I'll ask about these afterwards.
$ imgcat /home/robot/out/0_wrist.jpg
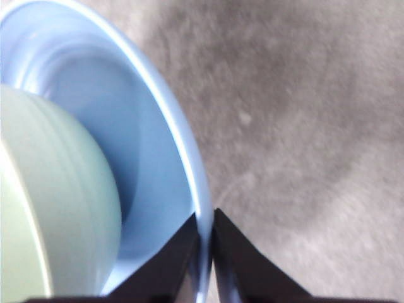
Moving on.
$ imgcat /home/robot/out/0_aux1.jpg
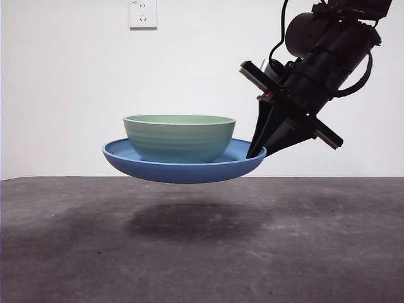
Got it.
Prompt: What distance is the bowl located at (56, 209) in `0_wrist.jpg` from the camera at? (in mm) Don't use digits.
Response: One hundred three millimetres

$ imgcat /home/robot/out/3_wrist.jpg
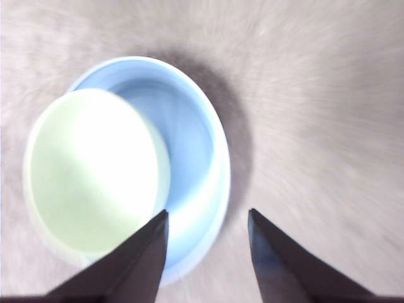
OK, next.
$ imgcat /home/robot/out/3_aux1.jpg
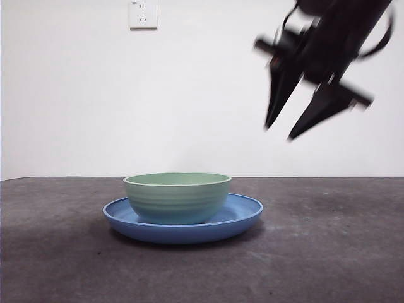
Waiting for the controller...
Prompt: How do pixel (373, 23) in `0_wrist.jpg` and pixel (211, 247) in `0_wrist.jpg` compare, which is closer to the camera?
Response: Pixel (211, 247) in `0_wrist.jpg`

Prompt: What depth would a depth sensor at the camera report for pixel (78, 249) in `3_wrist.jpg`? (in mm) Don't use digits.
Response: Two hundred thirty-four millimetres

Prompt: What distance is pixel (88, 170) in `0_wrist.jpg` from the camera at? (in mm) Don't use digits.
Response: One hundred twenty-four millimetres

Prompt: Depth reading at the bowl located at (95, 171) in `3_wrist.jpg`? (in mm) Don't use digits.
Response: Two hundred sixty-nine millimetres

